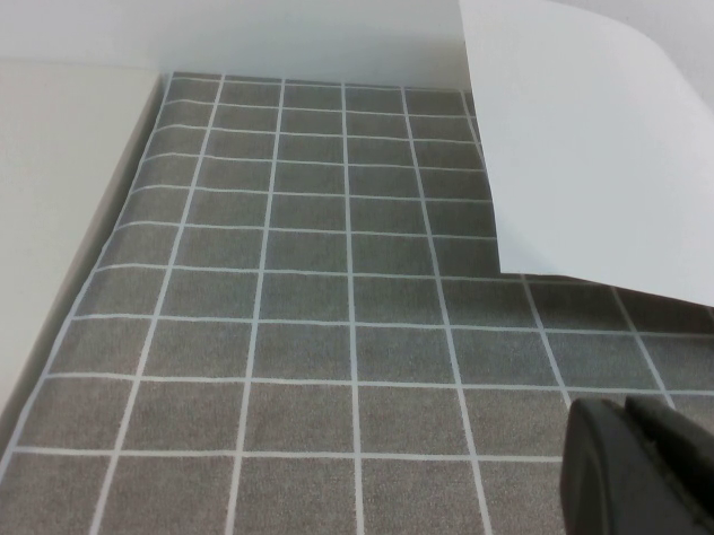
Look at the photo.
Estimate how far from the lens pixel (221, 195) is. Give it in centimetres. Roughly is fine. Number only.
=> 43
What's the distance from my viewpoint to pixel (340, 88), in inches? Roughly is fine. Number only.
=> 22
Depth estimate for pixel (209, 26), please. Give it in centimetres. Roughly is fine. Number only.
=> 55
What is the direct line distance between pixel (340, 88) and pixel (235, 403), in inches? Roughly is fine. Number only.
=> 13
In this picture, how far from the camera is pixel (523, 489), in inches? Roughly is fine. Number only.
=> 11
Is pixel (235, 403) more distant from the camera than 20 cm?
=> yep
